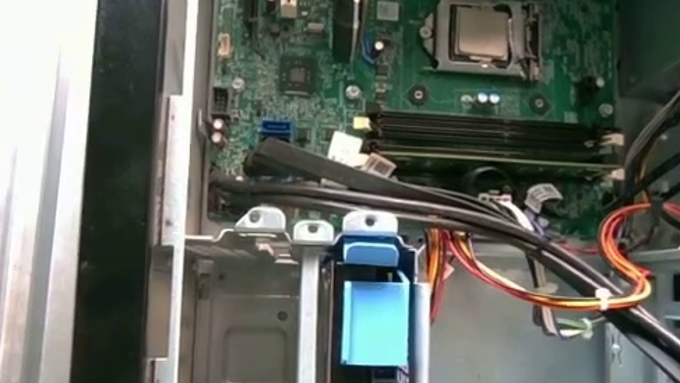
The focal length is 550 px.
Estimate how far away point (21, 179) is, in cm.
31.5
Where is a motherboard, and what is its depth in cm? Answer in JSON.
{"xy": [434, 30], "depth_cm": 32.7}
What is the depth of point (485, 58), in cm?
32.8
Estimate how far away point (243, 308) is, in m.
0.319
